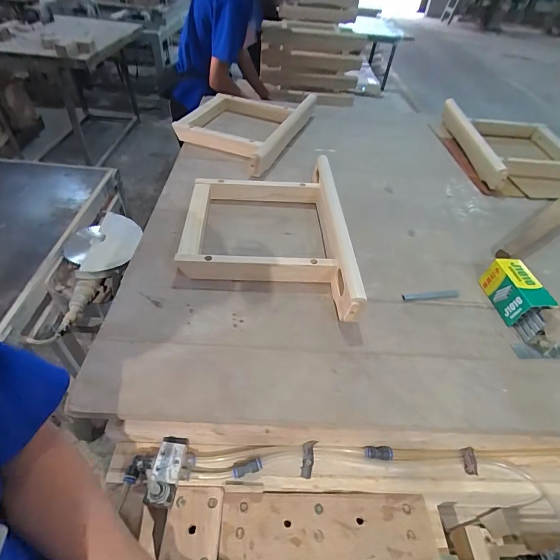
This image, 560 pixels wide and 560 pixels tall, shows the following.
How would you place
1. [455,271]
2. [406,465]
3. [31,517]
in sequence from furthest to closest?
[455,271]
[406,465]
[31,517]

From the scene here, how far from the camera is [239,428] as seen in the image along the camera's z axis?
48.3cm

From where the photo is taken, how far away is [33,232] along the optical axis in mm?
1146

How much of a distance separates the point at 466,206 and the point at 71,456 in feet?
3.11

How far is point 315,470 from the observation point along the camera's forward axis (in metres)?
0.50

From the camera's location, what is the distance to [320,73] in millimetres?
1658

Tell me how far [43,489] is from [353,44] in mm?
2053

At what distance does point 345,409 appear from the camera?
485 mm

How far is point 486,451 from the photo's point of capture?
1.705ft

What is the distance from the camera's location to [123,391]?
0.47 metres

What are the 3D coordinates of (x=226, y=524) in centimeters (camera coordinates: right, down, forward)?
(-7.0, 32.3, 45.6)

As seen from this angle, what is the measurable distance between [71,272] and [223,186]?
2.100ft

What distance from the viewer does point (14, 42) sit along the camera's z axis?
2031 millimetres

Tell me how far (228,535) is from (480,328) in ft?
1.69

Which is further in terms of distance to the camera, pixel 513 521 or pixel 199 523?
pixel 513 521

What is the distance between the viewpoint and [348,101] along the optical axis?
1.80 meters

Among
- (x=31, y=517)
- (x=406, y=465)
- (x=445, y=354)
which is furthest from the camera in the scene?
(x=445, y=354)

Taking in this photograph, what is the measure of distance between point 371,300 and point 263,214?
0.32m

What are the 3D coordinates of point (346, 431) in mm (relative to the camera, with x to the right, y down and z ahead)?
(93, 213, 488)

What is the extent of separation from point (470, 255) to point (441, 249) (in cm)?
6.0

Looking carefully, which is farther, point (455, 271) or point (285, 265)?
point (455, 271)

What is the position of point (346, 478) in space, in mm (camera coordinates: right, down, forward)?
(95, 284, 496)

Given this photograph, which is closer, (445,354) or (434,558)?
(434,558)
